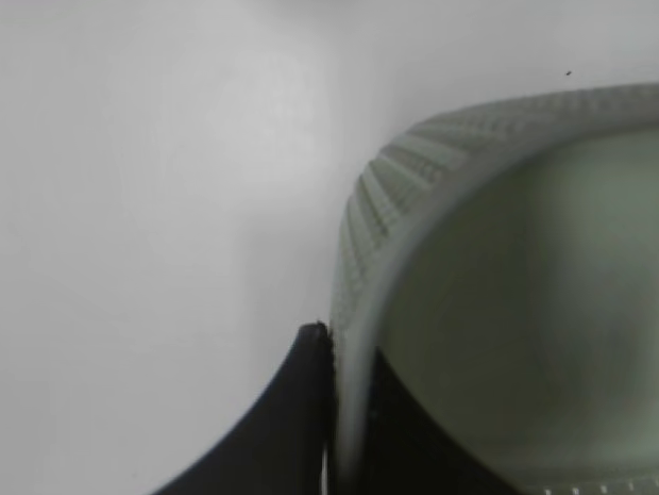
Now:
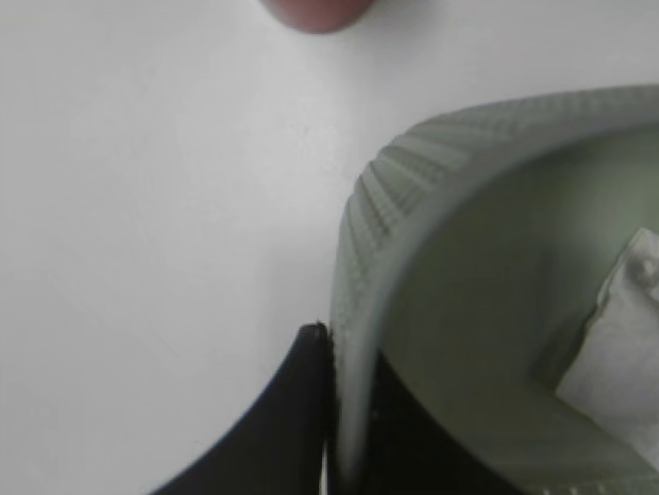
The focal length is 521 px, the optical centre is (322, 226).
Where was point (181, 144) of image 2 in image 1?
[110, 116]
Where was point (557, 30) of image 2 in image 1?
out of view
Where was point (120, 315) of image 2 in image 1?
[68, 301]
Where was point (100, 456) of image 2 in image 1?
[66, 444]
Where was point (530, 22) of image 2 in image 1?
out of view
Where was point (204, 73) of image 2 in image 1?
[125, 39]
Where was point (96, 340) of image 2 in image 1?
[46, 328]
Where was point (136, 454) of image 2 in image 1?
[103, 438]
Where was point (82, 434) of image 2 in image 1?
[44, 425]
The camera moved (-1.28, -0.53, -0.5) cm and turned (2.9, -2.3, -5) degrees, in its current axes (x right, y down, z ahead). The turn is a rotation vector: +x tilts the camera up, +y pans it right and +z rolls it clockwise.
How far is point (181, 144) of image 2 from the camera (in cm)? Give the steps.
Same point in image 1: (110, 116)
Lens distortion: small
Without the rotation = (110, 116) rotated by (-2.9, 2.3, 5) degrees = (145, 128)
Disparity in x = 145 − 181 = -36 px
Pixels from centre = 145 − 322 = -177 px
Depth = (focal length × move right − pixels from centre × move ahead) / disparity = (521 × (-1.28) − (-177) × (-0.5)) / (-36) = (-666.88 − 88.5) / (-36) = -755.38 / (-36) = 21.0 cm
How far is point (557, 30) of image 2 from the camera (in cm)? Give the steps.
Same point in image 1: out of view, so can't triangulate
Depth ≈ 19.7 cm
